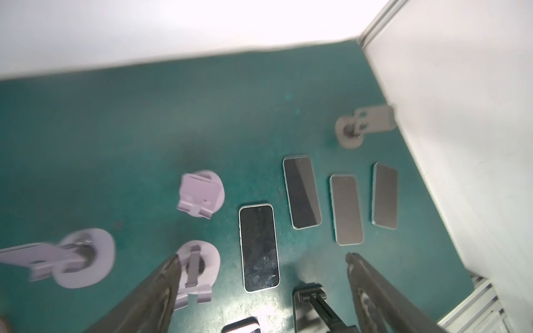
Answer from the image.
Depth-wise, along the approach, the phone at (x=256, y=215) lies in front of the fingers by 237 mm.
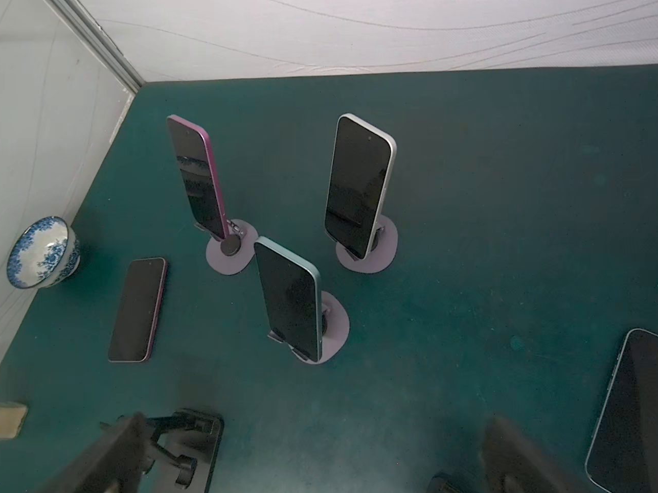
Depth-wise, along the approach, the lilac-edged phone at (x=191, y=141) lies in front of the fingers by 326 mm.
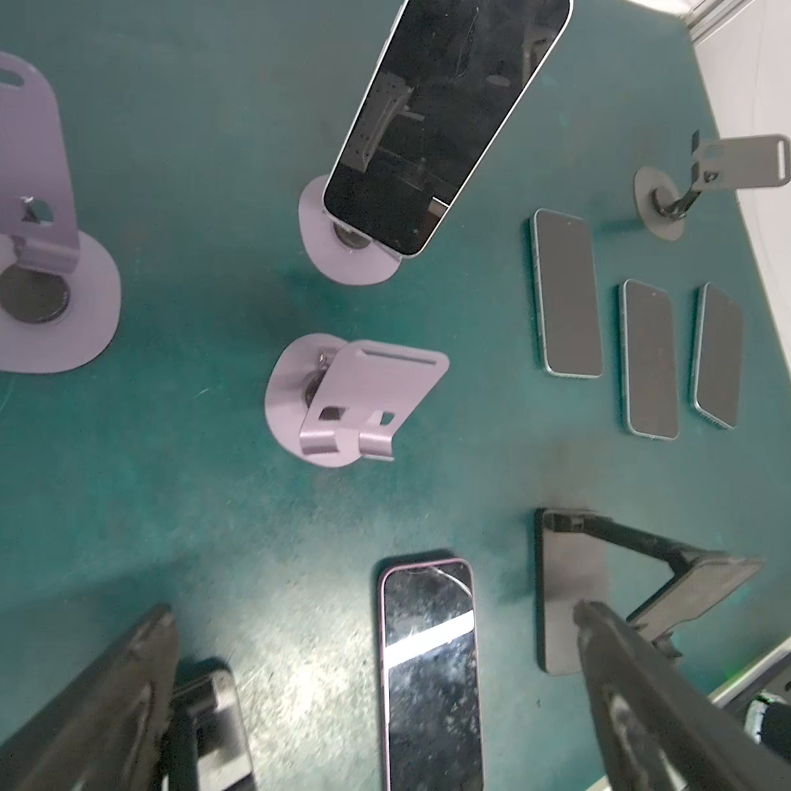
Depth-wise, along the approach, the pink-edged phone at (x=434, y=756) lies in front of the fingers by 93 mm.
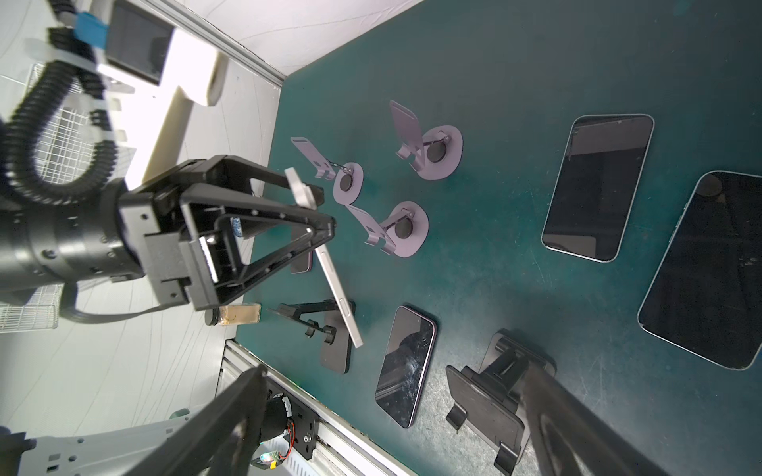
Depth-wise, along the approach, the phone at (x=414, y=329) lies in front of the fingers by 231 mm.
